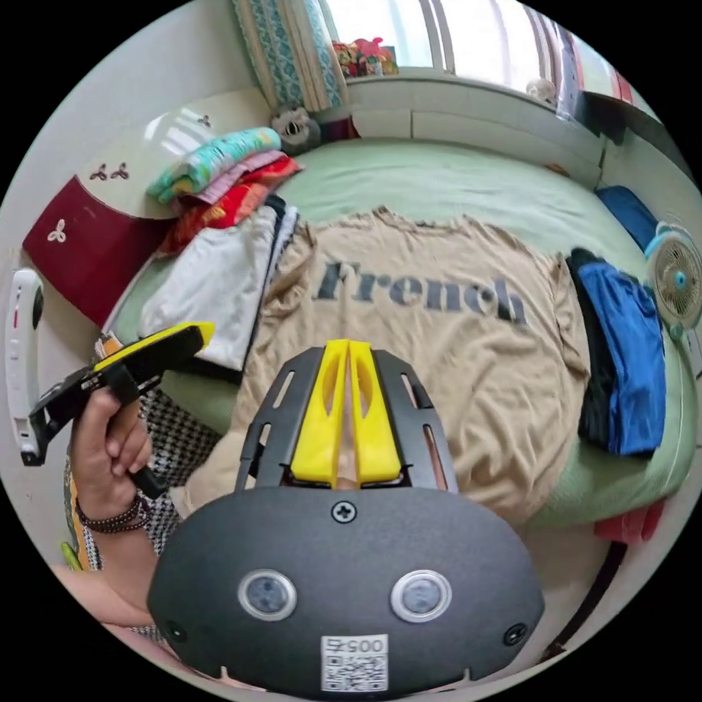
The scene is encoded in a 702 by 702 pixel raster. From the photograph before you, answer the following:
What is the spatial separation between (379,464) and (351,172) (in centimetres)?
108.7

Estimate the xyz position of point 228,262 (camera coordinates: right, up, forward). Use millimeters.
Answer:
(-283, 202, 422)

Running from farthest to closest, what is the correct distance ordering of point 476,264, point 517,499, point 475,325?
point 476,264 → point 475,325 → point 517,499

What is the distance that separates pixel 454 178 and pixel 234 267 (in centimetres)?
89.4

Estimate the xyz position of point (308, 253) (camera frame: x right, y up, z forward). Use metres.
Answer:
(-0.099, 0.229, 0.468)

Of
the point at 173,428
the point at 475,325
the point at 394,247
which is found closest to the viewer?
the point at 475,325

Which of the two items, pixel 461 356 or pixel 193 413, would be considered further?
pixel 193 413

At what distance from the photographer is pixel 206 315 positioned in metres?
0.393

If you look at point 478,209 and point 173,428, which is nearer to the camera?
point 478,209

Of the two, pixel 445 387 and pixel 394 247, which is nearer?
pixel 445 387

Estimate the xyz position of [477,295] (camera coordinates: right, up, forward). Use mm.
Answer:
(247, 108, 367)

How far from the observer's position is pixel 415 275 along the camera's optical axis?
41.4 centimetres

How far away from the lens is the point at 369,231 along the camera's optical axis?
0.492 metres

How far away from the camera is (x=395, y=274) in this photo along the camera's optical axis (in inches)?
16.62

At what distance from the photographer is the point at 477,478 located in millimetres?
236

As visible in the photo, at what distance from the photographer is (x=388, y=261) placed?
0.440 m

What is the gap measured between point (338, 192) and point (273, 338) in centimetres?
62.0

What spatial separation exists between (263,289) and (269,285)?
0.067 ft

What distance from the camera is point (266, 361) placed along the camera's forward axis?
393 millimetres

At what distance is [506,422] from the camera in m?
0.253

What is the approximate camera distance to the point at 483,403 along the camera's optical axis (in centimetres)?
27.8

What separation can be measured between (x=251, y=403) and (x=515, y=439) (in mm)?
442

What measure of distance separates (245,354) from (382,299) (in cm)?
28.4
